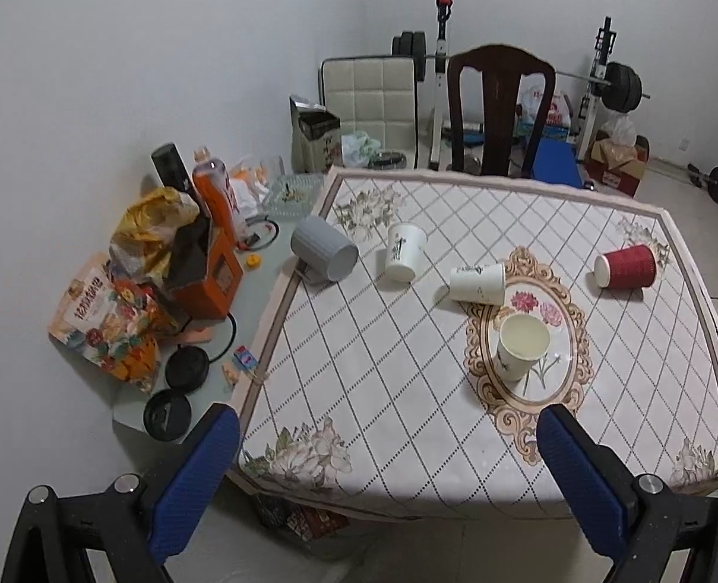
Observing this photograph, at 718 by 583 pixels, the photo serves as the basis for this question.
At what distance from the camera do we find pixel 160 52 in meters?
0.536

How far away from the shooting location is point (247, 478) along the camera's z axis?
49.1 cm

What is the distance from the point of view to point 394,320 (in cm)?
60.1

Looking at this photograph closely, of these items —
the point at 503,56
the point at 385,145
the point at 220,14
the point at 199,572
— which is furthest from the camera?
the point at 385,145

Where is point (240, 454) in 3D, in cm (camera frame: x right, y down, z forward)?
(-17.6, 23.6, 47.7)

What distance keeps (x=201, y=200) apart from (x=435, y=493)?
0.661 metres

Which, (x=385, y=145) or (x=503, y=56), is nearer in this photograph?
(x=503, y=56)

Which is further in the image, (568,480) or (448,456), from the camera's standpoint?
(448,456)

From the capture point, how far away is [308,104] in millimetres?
1223

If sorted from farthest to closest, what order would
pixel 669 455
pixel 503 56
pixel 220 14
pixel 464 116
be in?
pixel 464 116
pixel 503 56
pixel 220 14
pixel 669 455

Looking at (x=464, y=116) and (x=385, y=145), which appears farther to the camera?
(x=464, y=116)

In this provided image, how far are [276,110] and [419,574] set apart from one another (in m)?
1.560

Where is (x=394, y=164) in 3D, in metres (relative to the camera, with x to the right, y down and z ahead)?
(0.142, -0.526, 1.440)

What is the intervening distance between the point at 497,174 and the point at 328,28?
1.021 meters

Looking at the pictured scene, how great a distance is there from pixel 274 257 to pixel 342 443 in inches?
15.95

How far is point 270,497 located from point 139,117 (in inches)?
31.54

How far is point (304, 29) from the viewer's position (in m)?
1.134

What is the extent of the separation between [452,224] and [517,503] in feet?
1.786

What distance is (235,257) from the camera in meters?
0.679

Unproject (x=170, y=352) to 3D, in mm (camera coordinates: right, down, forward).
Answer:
(-352, 110, 610)

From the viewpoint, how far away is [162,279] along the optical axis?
0.601m

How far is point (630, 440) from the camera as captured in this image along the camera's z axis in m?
0.407

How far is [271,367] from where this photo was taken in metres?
0.569
